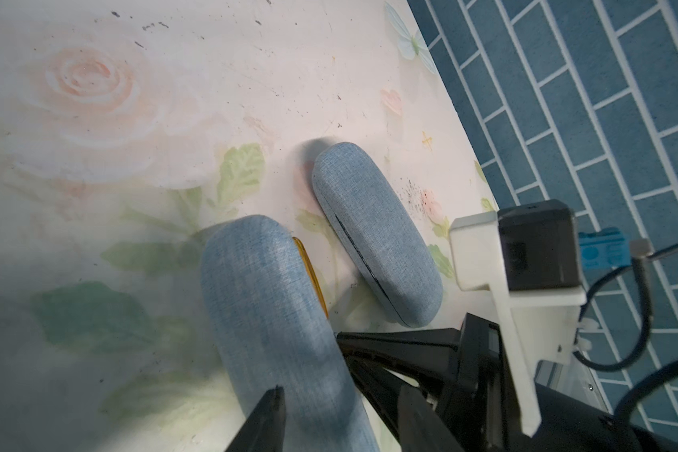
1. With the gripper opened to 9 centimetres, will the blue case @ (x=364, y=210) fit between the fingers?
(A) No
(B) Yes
(B) Yes
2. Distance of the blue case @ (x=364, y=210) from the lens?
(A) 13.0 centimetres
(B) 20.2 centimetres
(B) 20.2 centimetres
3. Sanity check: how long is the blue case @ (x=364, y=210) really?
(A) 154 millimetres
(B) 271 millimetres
(A) 154 millimetres
